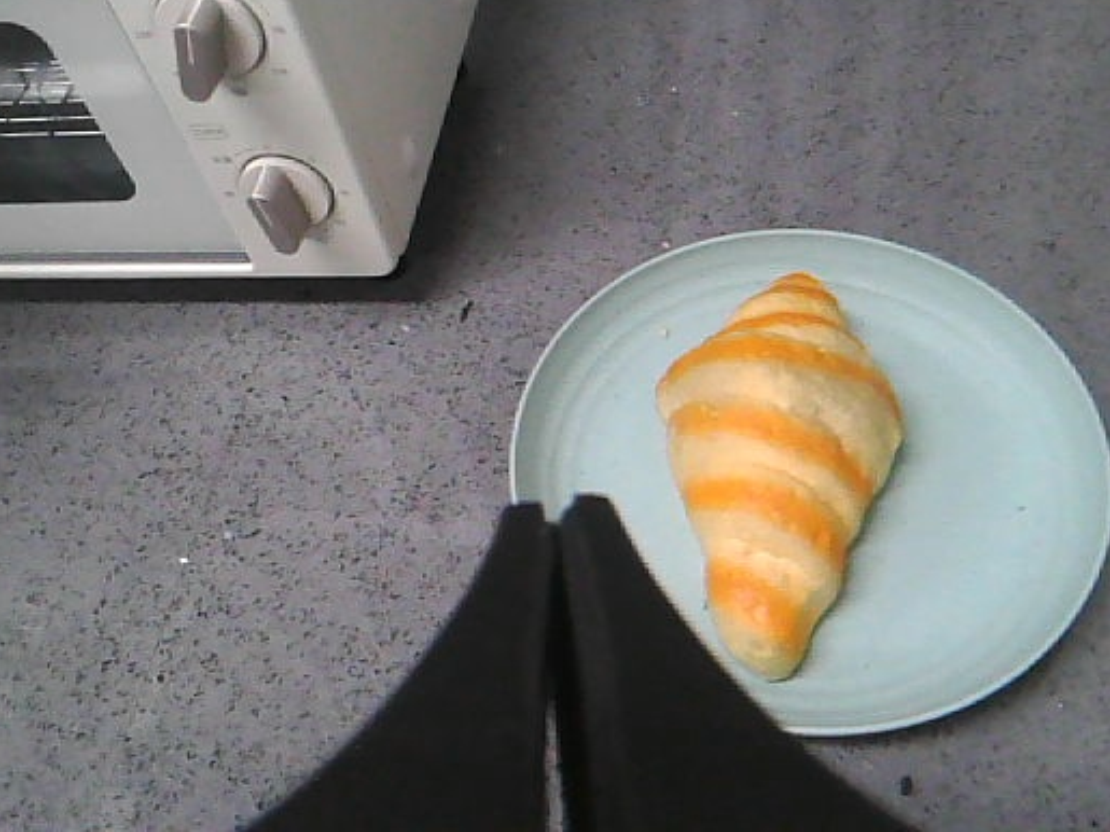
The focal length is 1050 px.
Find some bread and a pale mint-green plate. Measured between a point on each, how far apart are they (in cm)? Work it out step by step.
Bread: pixel (781, 410), depth ≈ 34.9 cm
Pale mint-green plate: pixel (977, 557), depth ≈ 35.2 cm
Difference across the image ≈ 8.1 cm
Depth difference = 35.2 - 34.9 = 0.3 cm
Distance = √(difference across the image² + depth difference²) = √(8.1² + 0.3²) = 8.1 cm
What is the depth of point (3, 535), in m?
0.420
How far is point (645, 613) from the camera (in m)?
0.087
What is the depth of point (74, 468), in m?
0.437
